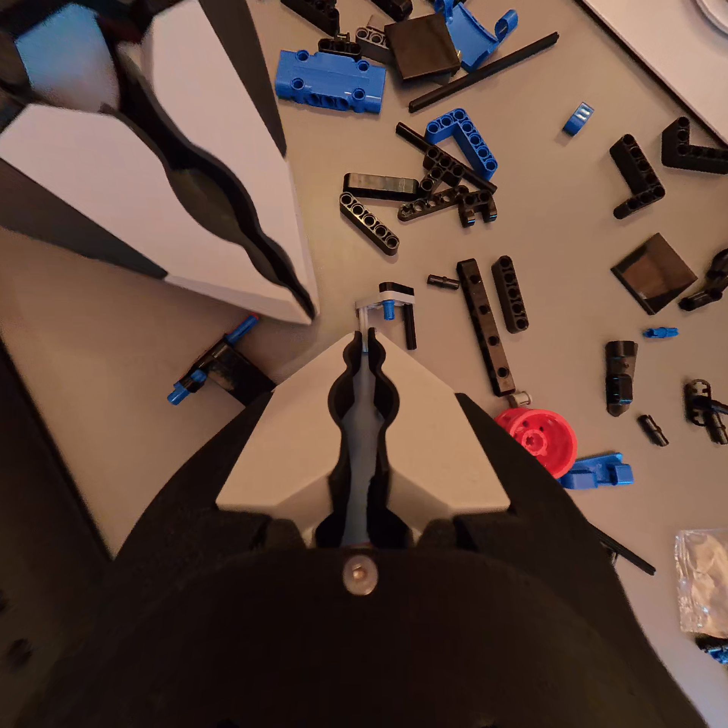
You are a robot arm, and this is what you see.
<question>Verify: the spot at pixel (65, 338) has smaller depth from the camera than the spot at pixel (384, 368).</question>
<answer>No</answer>
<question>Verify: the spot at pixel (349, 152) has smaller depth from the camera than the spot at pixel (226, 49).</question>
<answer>No</answer>
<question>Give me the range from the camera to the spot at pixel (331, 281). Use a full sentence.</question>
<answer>Measured from the camera, the spot at pixel (331, 281) is 158mm away.</answer>
